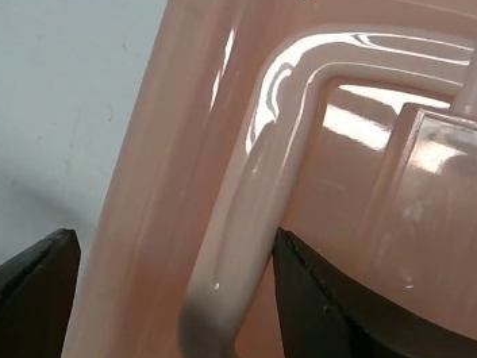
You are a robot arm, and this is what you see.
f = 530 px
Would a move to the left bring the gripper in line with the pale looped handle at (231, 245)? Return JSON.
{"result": false}
